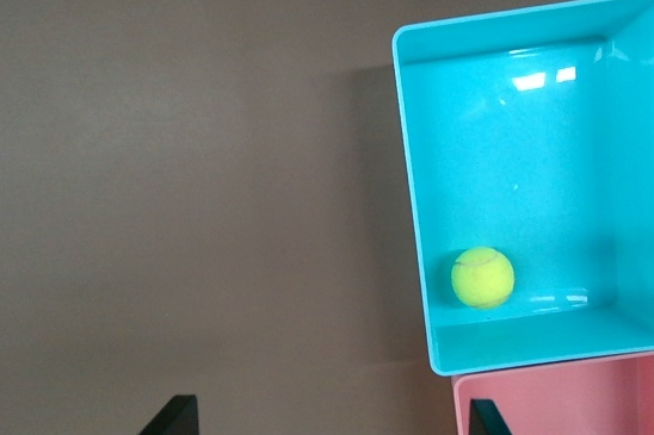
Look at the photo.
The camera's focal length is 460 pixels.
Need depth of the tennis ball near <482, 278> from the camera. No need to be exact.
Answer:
Depth: 48 cm.
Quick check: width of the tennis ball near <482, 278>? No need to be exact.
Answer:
I'd estimate 7 cm.
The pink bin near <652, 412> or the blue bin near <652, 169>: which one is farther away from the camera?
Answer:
The pink bin is further away.
